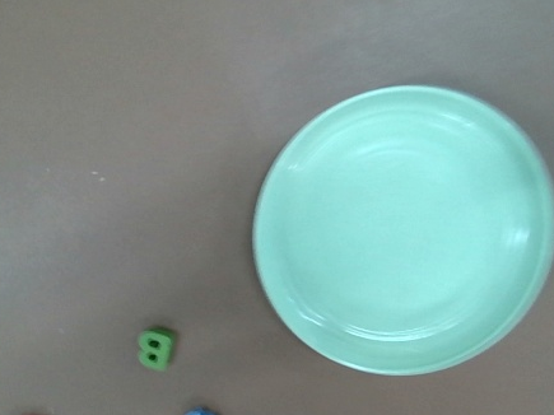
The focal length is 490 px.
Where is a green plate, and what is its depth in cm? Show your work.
Pixel: (406, 228)
Edges: (405, 87), (405, 373)
Span in pixels = 373 - 87 = 286 px
True span: about 19.7 cm
Depth = focal length * true span / span in pixels = 490 * 19.7 / 286 = 33.8 cm
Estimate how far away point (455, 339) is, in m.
0.359
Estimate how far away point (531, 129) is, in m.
0.331
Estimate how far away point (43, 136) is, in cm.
35.2
